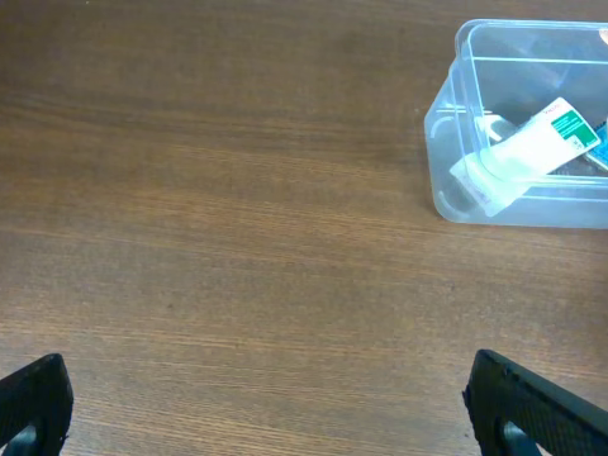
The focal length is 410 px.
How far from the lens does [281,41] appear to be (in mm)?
408

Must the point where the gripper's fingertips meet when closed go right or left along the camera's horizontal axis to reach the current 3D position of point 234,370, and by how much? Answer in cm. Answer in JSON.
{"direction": "left", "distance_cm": 4.3}

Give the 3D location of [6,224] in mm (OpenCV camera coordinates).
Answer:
(-240, -3, 313)

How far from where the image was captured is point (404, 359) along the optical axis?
12.45 inches

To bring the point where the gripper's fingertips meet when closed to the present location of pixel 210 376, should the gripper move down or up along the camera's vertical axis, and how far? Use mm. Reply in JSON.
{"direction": "down", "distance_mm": 74}

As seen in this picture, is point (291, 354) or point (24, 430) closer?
point (24, 430)

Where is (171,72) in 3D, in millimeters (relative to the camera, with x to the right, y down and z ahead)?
(-126, -147, 380)

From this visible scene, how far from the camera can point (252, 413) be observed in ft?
0.95

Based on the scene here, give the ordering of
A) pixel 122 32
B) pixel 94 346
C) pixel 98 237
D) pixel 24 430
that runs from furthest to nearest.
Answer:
1. pixel 122 32
2. pixel 98 237
3. pixel 94 346
4. pixel 24 430

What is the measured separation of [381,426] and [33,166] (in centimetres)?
34.8

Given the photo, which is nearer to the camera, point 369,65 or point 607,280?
point 607,280

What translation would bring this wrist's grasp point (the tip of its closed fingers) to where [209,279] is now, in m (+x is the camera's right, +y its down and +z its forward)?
(-0.066, 0.006, 0.224)

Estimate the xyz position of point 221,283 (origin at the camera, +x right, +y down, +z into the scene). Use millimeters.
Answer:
(-66, 43, 319)

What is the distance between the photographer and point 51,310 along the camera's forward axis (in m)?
0.30

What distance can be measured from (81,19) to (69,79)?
73 mm

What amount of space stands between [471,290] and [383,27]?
0.28 metres

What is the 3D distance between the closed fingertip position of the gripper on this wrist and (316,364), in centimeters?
22.3

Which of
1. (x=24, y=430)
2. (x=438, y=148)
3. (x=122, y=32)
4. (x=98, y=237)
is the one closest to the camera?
(x=24, y=430)

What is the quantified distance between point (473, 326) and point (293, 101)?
24.7 cm

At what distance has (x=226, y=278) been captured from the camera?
0.32 m

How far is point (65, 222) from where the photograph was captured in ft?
1.05

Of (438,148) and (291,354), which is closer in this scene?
(291,354)

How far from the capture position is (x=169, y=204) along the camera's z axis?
33.5cm

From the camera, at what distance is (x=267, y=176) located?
0.35 m

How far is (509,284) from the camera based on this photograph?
1.139 feet

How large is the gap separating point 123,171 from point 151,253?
0.259 ft

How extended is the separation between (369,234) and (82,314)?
23.4 centimetres
